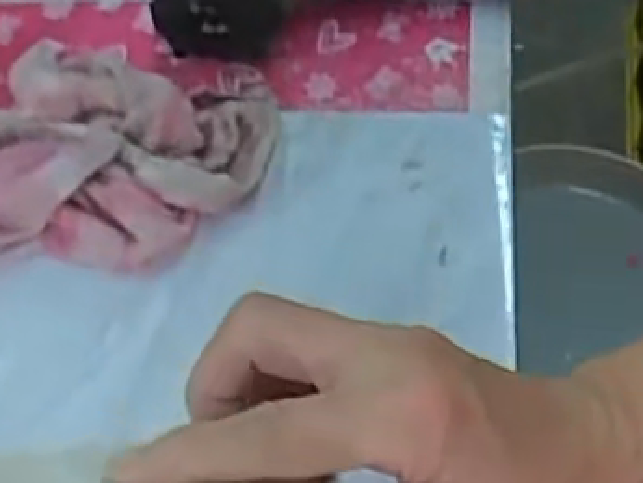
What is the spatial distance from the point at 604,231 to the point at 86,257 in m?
0.501

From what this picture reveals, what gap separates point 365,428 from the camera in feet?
0.937

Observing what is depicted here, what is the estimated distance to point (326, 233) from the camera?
464mm

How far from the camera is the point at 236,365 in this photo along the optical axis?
30.3 cm

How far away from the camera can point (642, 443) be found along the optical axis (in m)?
0.308

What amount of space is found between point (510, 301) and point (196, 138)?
0.156 m

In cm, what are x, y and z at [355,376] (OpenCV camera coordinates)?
(1.0, 3.8, 29.7)

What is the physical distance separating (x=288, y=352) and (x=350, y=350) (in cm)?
1.7

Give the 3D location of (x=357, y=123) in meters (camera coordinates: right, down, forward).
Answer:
(0.017, -0.056, 0.496)

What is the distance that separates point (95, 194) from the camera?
468 mm

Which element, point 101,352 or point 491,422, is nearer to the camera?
point 491,422

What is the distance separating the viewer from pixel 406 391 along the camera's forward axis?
290 millimetres

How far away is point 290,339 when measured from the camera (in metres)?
0.303

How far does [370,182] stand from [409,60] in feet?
0.256

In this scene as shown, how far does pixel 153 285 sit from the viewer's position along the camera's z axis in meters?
0.458

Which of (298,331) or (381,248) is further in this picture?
(381,248)

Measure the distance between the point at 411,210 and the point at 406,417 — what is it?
19.1cm

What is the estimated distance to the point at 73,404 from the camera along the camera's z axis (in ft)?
1.430

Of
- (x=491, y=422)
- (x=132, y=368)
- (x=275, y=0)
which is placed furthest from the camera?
(x=275, y=0)

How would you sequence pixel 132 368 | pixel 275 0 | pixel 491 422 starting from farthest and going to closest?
1. pixel 275 0
2. pixel 132 368
3. pixel 491 422

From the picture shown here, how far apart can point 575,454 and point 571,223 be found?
55.5 cm

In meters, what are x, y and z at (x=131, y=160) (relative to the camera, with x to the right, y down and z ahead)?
(-0.081, -0.035, 0.470)
